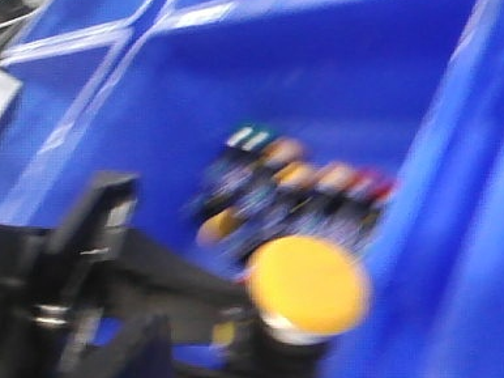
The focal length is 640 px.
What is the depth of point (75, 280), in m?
0.222
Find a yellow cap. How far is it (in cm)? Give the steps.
Location: (306, 280)
Endpoints: (250, 273), (369, 297)
Size in pixels = sqrt((369 - 250)^2 + (297 - 273)^2) = 121 px
True size: about 3.8 cm
Distance = focal length * true size / size in pixels = 640 * 3.8 / 121 = 20.1 cm
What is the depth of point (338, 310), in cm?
19.2
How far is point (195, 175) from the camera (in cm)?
67.4
